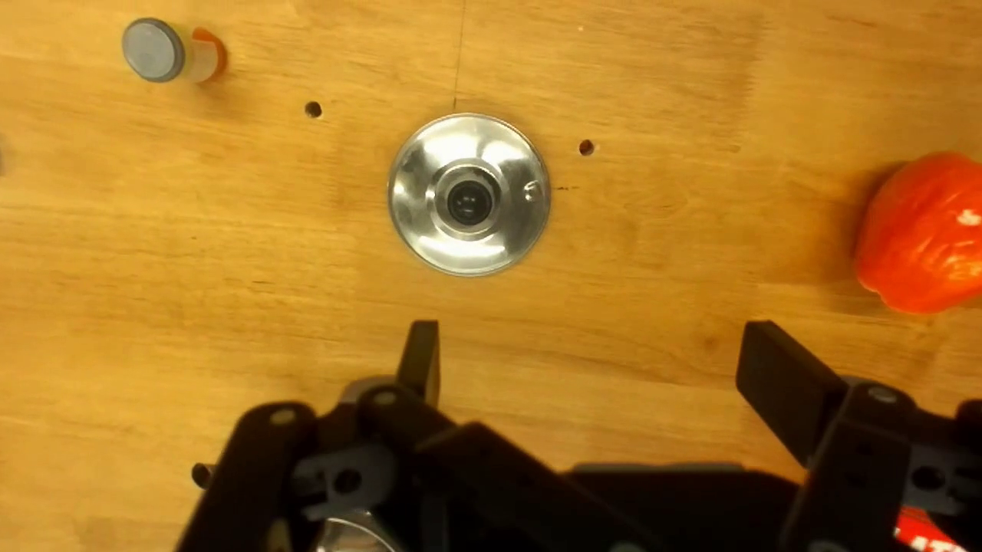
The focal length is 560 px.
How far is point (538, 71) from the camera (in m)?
0.313
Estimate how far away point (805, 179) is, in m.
0.331
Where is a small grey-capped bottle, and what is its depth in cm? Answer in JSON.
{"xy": [165, 49], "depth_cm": 27.3}
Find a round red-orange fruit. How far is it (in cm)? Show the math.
Location: (924, 238)
Opposite edges: (918, 159), (918, 313)
Size in the image = 313 − 159 = 154 px
Actual size ≈ 8.2 cm
Depth = focal length × actual size / size in the image = 560 × 8.2 / 154 = 29.8 cm
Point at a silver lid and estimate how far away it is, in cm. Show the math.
Location: (469, 201)
Opposite edges: (411, 136), (527, 252)
Size in the image = √((527 − 411)² + (252 − 136)²) = 164 px
Actual size ≈ 9.3 cm
Depth = focal length × actual size / size in the image = 560 × 9.3 / 164 = 31.8 cm
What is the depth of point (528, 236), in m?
0.327
